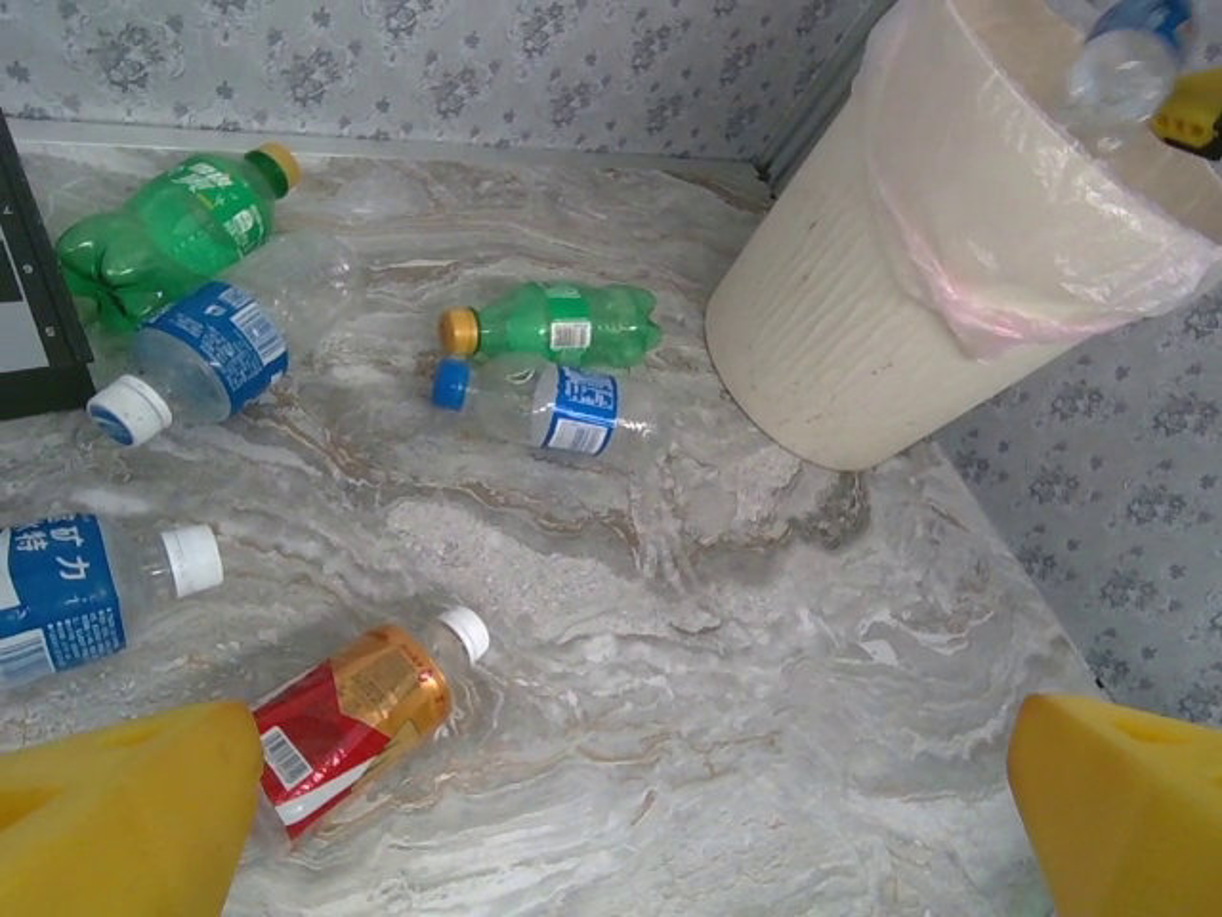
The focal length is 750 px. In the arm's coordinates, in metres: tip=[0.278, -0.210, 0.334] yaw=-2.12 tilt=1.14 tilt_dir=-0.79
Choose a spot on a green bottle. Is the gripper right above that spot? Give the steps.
Green bottle: pixel (134, 258)
Spot straight below the gripper: below the picture
Gap right in the picture ≈ -0.161 m
Gap up in the picture ≈ 0.287 m
Picture right, in the arm's axes = (cos(yaw), sin(yaw)) = (cos(-2.12), sin(-2.12)) = (-0.522, -0.853)
Picture up, in the arm's axes = (-sin(yaw), cos(yaw)) = (0.853, -0.522)
Move = gap right * picture right + gap up * picture up = -0.161 * (-0.522, -0.853) + 0.287 * (0.853, -0.522) = (0.329, -0.012) m
Goal = tip + move = (0.278, -0.210) + (0.329, -0.012) = (0.607, -0.222) m
Length of the move = sqrt(0.329^2 + (-0.012)^2) = 0.329 m
Lined up (within 0.02 m)? 0.329 >= 0.02, so no
